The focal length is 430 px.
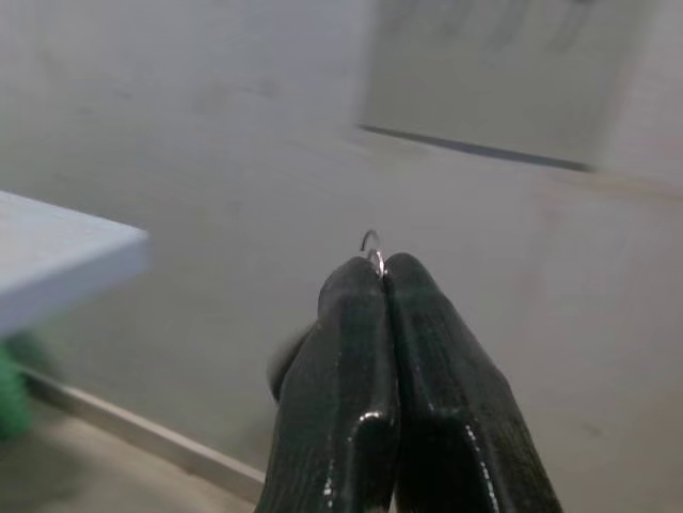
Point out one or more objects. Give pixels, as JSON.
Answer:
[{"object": "thin metal key ring", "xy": [374, 251]}]

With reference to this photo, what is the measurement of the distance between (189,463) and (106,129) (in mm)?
722

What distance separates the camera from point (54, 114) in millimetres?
854

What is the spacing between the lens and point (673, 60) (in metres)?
0.464

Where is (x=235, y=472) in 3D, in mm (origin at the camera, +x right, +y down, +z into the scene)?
(-219, 468, 908)

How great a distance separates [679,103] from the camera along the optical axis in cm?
47.4

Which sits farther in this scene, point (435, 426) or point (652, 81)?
point (652, 81)

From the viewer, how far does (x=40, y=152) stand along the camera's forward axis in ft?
2.897

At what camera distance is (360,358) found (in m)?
0.062

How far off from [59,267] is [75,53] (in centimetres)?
62.3

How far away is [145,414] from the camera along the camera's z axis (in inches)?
38.28

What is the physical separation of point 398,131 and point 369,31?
13.6 cm

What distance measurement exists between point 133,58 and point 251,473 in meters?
0.848

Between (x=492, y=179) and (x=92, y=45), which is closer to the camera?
(x=492, y=179)

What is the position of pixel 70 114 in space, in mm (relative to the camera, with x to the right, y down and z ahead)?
(-525, -265, 846)

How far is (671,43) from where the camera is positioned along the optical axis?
1.510 feet

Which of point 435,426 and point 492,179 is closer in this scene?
point 435,426

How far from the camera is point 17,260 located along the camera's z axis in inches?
15.91
